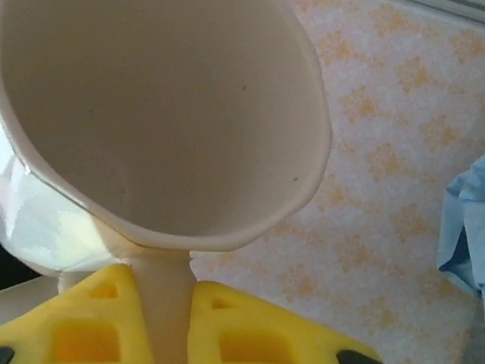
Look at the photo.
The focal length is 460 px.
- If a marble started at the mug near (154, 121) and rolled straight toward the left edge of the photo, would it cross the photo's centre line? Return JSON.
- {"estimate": "no"}
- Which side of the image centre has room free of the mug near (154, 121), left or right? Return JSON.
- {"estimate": "right"}
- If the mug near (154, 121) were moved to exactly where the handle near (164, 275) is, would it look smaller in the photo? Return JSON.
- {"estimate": "no"}
